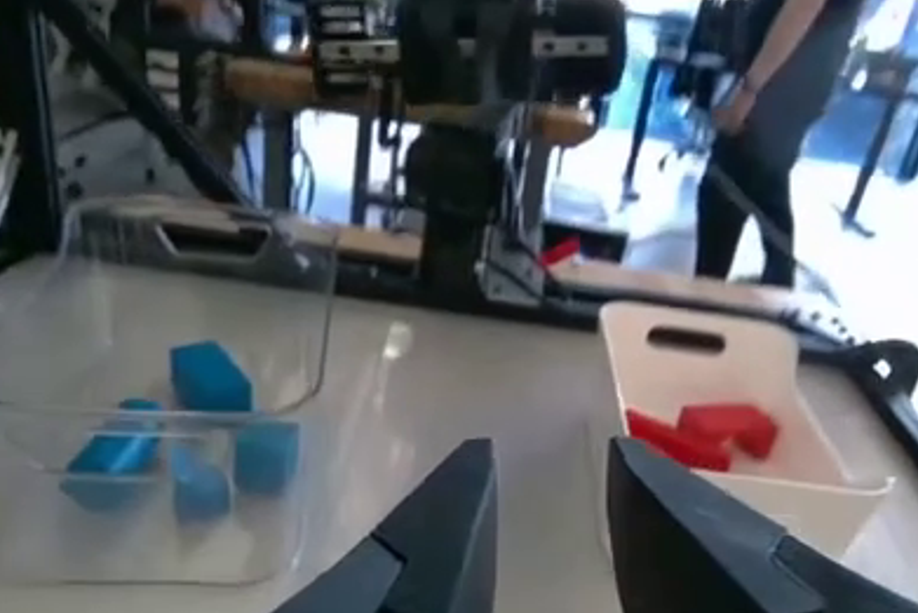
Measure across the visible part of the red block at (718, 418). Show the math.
Real size ≈ 6.3 cm
Edge pixels: (685, 406), (773, 438)
Apparent size = √((773 - 685)² + (438 - 406)²) = 94 px
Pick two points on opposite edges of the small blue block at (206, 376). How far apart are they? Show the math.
Real size ≈ 4.7 cm
Edge pixels: (172, 376), (247, 376)
Apparent size = 247 - 172 = 75 px
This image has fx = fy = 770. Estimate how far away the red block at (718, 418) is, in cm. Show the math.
Depth = focal length × real size / apparent size = 770 × 6.3 / 94 = 51.6 cm
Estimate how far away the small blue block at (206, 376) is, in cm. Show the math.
Depth = focal length × real size / apparent size = 770 × 4.7 / 75 = 48.3 cm
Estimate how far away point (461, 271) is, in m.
0.66
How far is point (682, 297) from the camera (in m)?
0.73
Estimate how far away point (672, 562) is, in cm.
7.7
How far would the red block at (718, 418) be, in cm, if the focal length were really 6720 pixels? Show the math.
Depth = focal length × real size / apparent size = 6720 × 6.3 / 94 = 450.4 cm
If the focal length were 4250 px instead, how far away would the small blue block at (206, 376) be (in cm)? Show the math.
Depth = focal length × real size / apparent size = 4250 × 4.7 / 75 = 266.3 cm
